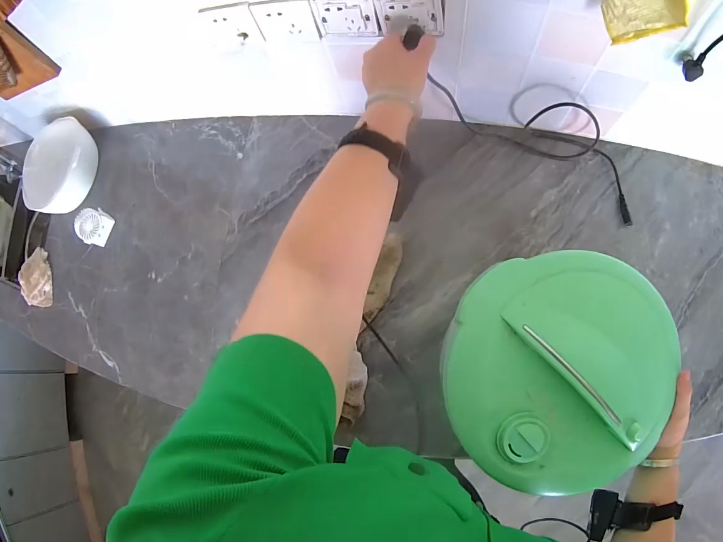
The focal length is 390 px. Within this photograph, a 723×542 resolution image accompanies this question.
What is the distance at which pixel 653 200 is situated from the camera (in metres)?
0.591

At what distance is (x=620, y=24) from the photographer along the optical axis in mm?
276

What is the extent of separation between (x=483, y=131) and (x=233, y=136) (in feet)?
1.683

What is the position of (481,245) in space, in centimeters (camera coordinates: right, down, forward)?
(20.3, -4.2, 63.1)

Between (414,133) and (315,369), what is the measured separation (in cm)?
53.8

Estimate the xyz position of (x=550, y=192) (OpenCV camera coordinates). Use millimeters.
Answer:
(337, -140, 624)

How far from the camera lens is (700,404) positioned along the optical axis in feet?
1.686

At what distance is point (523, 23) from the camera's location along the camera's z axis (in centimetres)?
38.2

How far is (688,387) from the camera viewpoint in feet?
1.000

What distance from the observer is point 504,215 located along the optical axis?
0.630 meters

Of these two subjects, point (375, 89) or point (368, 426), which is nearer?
point (375, 89)

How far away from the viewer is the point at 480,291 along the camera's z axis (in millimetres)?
376

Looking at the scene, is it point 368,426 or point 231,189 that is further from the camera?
point 231,189

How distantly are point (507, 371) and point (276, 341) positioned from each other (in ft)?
0.757

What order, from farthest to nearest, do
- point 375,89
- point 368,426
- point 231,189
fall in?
1. point 231,189
2. point 368,426
3. point 375,89

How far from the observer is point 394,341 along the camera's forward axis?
0.634m

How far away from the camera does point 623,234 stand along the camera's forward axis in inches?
23.16

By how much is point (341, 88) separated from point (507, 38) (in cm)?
30.7

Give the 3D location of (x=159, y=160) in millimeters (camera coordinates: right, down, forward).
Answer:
(-480, -239, 783)

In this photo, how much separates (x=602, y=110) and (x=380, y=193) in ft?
1.550

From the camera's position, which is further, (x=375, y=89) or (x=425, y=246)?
(x=425, y=246)

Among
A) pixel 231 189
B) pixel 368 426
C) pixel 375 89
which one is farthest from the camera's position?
pixel 231 189

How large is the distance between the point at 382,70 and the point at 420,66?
0.044 meters
